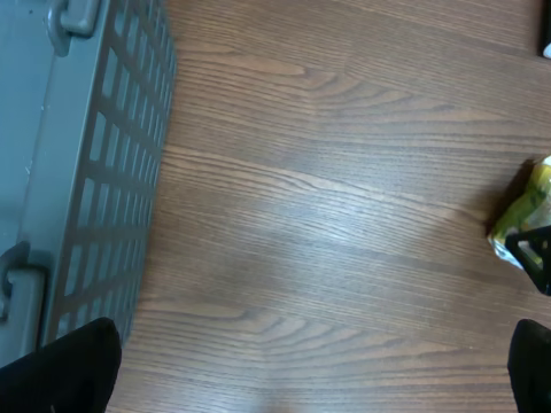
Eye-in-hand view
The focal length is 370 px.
Seen from the camera, pixel [204, 340] lies at a depth of 41 cm.
Pixel [359, 51] has a depth from the camera of 44 cm.
Along the camera's viewing axis, pixel [299, 298] is 42 cm out.
A straight line from pixel [370, 235] to pixel [359, 51] would be 22 cm long.
As far as I can tell, pixel [370, 235] is 42 cm from the camera.
